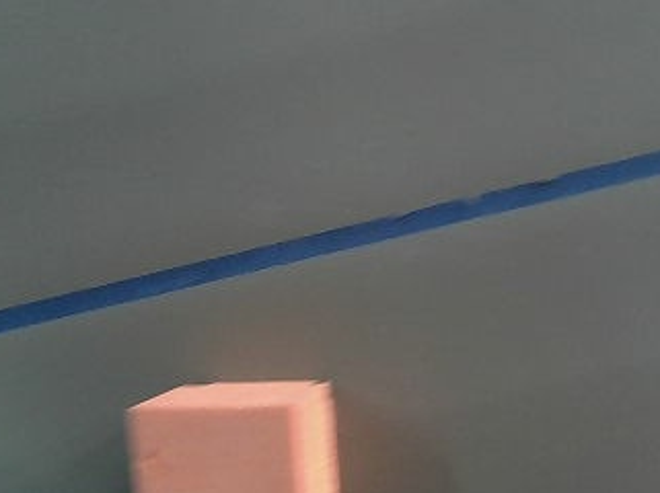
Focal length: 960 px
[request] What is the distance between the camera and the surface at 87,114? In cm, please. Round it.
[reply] That's 43 cm.
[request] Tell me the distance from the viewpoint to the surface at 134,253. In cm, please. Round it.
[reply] It's roughly 43 cm from the lens.
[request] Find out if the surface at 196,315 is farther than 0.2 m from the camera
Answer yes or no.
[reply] yes
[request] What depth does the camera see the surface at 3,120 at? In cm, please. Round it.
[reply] 44 cm.
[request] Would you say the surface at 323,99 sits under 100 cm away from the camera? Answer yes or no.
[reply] yes
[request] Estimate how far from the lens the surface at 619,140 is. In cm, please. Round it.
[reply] About 40 cm.
